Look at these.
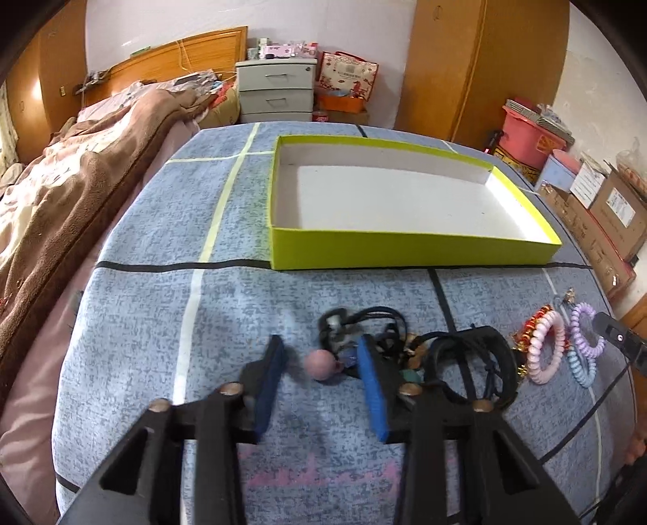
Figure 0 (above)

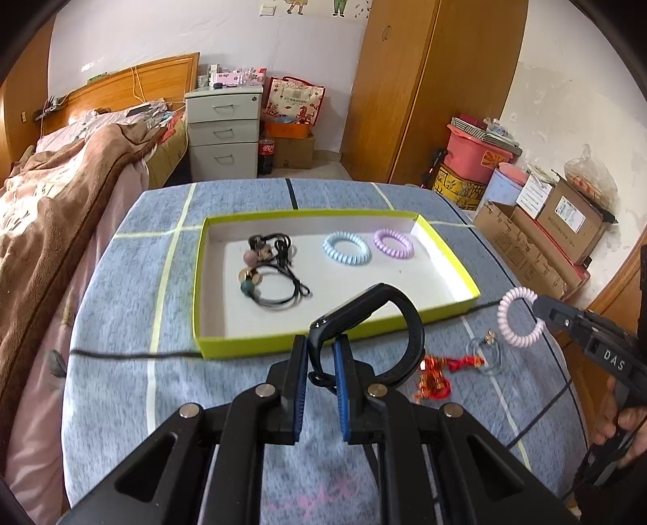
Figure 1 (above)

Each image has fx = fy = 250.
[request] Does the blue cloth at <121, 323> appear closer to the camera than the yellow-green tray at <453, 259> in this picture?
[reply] yep
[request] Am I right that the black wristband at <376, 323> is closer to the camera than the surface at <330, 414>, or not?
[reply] nope
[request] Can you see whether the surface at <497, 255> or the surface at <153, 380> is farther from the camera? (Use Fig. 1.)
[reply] the surface at <497, 255>
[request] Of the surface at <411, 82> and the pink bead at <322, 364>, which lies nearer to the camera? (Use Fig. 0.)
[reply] the pink bead at <322, 364>
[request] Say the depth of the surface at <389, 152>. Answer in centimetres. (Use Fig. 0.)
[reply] 23.7 centimetres
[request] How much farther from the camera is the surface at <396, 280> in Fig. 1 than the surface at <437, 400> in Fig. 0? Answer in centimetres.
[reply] 19.8 centimetres
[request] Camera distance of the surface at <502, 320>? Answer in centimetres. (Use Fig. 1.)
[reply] 16.1 centimetres
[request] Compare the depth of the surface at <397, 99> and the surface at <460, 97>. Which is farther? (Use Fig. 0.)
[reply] the surface at <397, 99>
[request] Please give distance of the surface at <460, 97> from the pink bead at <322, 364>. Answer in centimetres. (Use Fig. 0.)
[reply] 115.7 centimetres
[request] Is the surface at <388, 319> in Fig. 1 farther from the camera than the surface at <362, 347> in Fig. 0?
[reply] yep
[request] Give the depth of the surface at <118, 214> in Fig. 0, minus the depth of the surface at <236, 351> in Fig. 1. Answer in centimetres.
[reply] 18.5 centimetres
